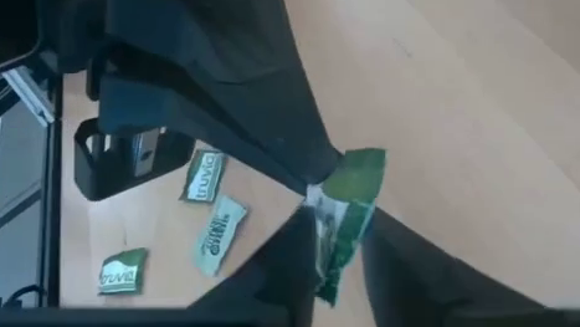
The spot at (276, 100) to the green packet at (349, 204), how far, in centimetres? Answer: 4.2
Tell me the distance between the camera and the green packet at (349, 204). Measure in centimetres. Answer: 9.4
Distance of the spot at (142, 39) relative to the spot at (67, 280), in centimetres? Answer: 36.2
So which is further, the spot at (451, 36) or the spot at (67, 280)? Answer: spot at (67, 280)
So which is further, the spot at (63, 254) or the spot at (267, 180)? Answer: spot at (63, 254)
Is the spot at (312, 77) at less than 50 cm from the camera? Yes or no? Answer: yes
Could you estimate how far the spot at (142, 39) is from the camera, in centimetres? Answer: 12.1
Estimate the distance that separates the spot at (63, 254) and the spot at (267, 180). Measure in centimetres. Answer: 24.8
